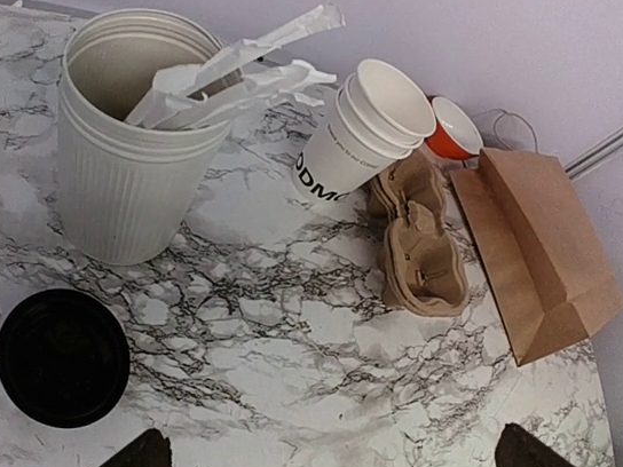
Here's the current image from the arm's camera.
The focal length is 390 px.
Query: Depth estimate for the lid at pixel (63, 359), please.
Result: 212mm.
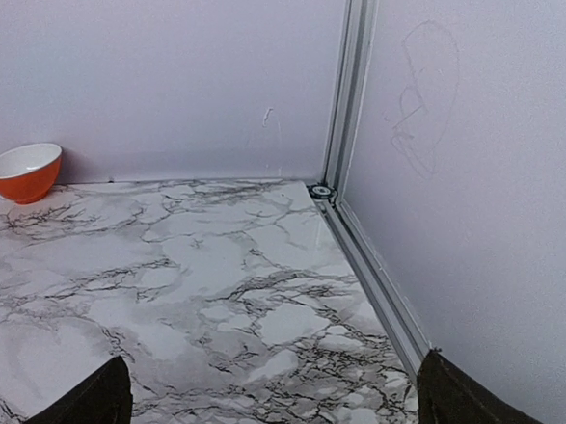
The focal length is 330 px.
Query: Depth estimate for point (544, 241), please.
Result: 177mm.
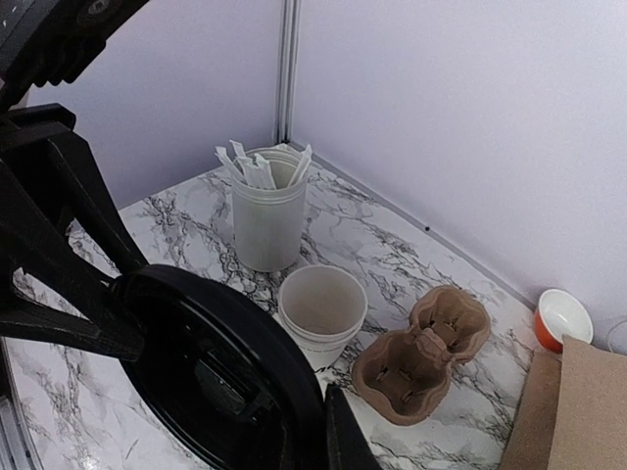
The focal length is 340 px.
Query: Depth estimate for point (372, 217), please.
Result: 630mm.
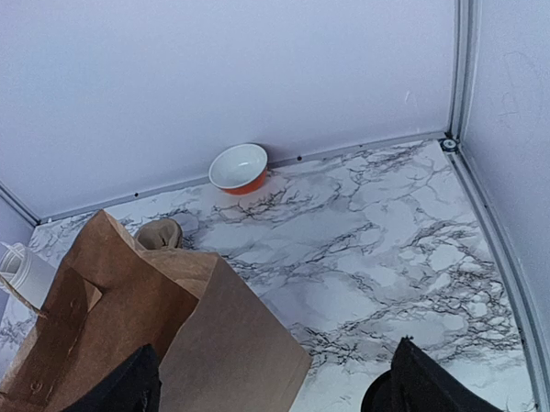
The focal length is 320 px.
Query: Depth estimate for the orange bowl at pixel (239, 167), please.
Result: 628mm.
